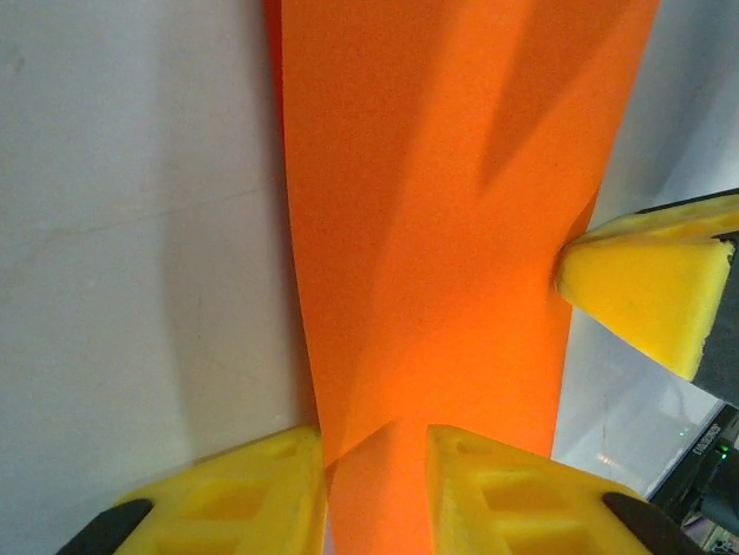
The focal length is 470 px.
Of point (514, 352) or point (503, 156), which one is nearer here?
point (503, 156)

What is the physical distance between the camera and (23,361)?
57mm

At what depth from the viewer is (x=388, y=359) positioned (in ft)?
0.33

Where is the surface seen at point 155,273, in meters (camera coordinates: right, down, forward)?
(-0.030, -0.001, 0.064)

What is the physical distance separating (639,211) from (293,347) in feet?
0.43

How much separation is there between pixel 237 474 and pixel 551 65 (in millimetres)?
104

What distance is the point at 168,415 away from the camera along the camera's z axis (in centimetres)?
7.2

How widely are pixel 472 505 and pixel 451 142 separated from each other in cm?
6.5

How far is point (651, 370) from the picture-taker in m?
0.23

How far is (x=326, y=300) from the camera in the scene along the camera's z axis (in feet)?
0.28

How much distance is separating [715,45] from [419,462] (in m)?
0.17

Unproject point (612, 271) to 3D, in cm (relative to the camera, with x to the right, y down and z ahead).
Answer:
(6.3, -0.2, 12.0)

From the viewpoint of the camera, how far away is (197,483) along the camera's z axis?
0.07 metres

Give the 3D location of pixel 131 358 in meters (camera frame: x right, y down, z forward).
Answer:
(-0.034, 0.012, 0.066)

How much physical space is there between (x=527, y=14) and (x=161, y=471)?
109 millimetres

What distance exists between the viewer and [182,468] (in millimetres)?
77

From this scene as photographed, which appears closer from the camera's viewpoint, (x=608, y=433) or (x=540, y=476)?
(x=540, y=476)

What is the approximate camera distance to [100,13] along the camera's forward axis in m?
0.05

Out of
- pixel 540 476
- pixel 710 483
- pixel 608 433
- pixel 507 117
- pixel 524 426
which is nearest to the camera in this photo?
pixel 540 476

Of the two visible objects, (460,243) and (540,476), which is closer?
(540,476)

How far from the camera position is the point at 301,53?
67 millimetres

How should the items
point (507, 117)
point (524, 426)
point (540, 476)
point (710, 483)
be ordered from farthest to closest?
point (710, 483), point (524, 426), point (507, 117), point (540, 476)
